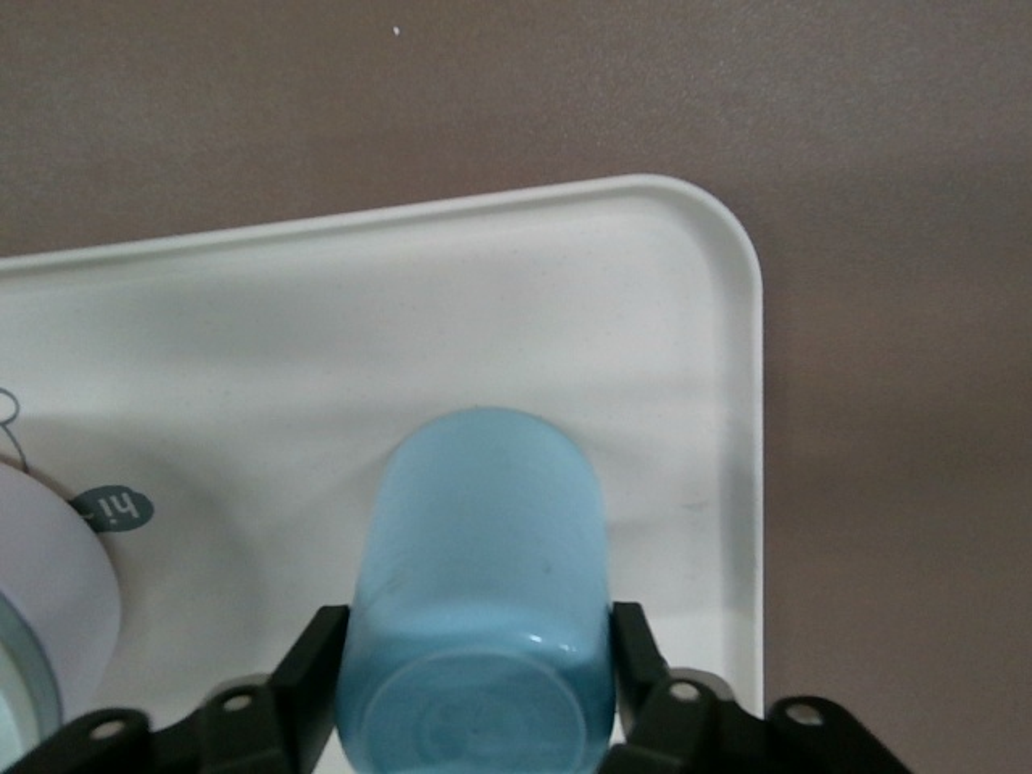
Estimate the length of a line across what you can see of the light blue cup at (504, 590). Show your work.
True size ~ 5.7 cm
Edge pixels: (357, 590), (607, 590)
Size in the image = 607 - 357 = 250 px
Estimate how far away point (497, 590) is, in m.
0.124
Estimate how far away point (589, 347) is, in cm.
18.2
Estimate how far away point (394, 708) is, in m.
0.119
